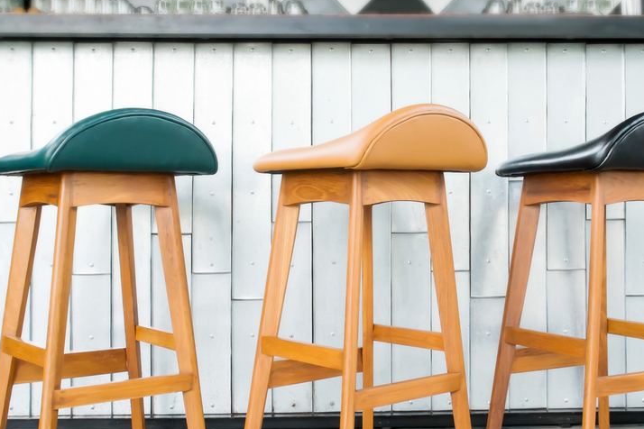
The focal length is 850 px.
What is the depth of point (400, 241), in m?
2.014
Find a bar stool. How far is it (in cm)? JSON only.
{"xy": [368, 184], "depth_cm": 155.0}
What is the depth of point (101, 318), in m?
1.990
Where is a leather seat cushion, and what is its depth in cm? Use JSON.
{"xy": [394, 144], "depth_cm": 150.7}
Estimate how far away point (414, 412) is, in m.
2.017
